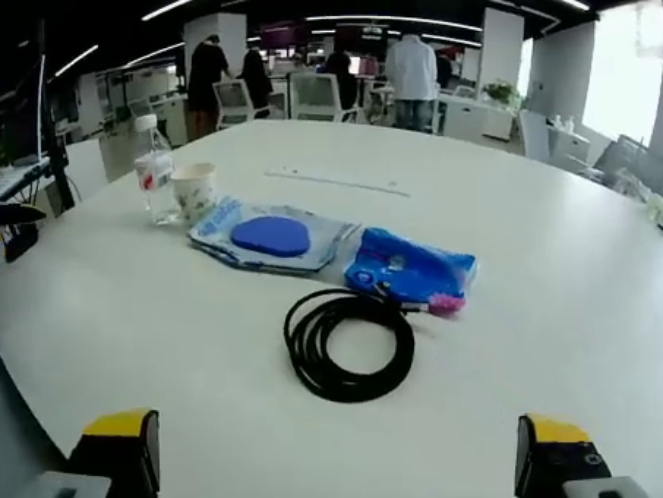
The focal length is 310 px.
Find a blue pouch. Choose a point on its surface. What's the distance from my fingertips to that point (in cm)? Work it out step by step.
Where the fingertips would meet: at (359, 407), depth ≈ 12.8 cm
Blue pouch: at (416, 273), depth ≈ 33.2 cm
Forward = object depth − fingertip depth = 33.2 − 12.8 = 20.4 cm
Right of the fingertips ≈ 8.0 cm
Down from the fingertips ≈ -6.4 cm
Straight-line distance = √(forward² + right² + down²) = √(20.4² + 8.0² + (-6.4)²) = 22.8 cm
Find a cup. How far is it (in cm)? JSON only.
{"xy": [195, 180], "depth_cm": 38.1}
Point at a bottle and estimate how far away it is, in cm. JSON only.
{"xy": [152, 151], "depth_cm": 37.0}
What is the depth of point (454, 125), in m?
2.568
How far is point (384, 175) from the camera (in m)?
0.599
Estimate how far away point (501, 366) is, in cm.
24.4
